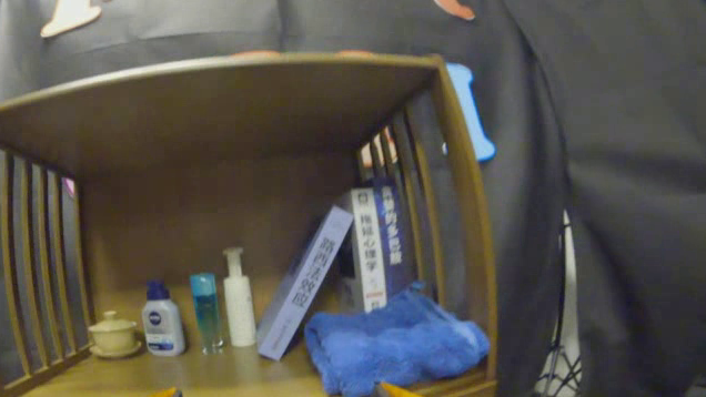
Locate the squat white-and-blue bottle with one point.
Answer: x=162, y=321
Point to the fluffy blue towel.
Answer: x=393, y=343
how far away is pixel x=163, y=336 from the camera in this shot
Answer: About 47.6 centimetres.
